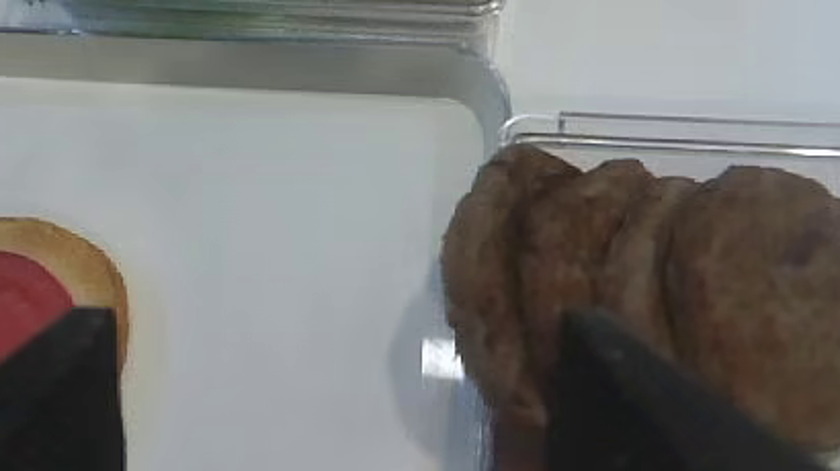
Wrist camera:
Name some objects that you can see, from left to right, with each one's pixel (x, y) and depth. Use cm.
brown burger patty: [480, 281], 29.4 cm
brown burger patty: [568, 228], 30.5 cm
brown burger patty: [630, 283], 29.6 cm

